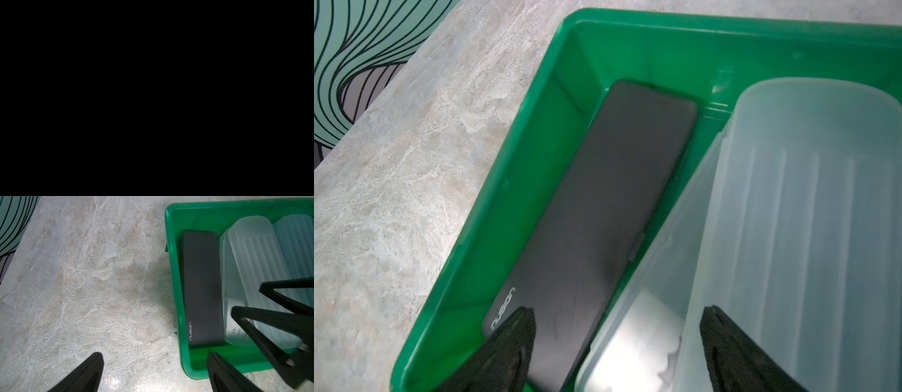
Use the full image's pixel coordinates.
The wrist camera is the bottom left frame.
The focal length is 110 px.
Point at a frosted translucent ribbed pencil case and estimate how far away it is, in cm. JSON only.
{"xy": [251, 267], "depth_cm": 19.9}
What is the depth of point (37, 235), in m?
0.229
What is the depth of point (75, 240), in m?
0.229
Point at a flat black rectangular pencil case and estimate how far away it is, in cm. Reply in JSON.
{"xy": [202, 289], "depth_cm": 19.6}
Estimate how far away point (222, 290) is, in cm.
20.3
